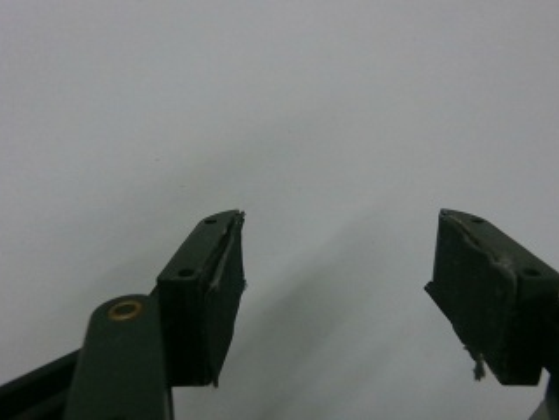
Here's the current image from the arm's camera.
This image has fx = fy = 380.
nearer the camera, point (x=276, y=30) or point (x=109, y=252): point (x=109, y=252)
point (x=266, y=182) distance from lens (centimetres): 16
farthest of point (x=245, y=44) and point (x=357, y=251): point (x=245, y=44)
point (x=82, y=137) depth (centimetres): 17
